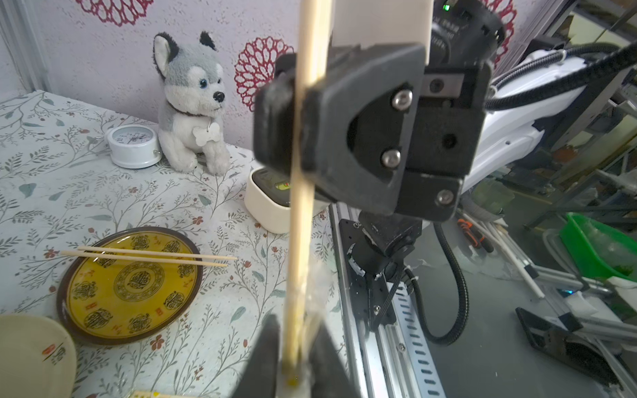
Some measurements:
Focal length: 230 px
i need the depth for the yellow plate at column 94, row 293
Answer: The picture puts the yellow plate at column 94, row 293 at a depth of 10.3 in.
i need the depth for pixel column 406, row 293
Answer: The picture puts pixel column 406, row 293 at a depth of 17.5 in.
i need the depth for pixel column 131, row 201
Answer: The picture puts pixel column 131, row 201 at a depth of 14.3 in.
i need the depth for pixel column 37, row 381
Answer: The picture puts pixel column 37, row 381 at a depth of 7.6 in.
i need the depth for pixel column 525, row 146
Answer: The picture puts pixel column 525, row 146 at a depth of 11.7 in.
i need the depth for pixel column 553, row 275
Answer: The picture puts pixel column 553, row 275 at a depth of 25.4 in.
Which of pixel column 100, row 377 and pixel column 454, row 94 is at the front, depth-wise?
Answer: Of the two, pixel column 100, row 377 and pixel column 454, row 94, the one nearest the camera is pixel column 454, row 94.
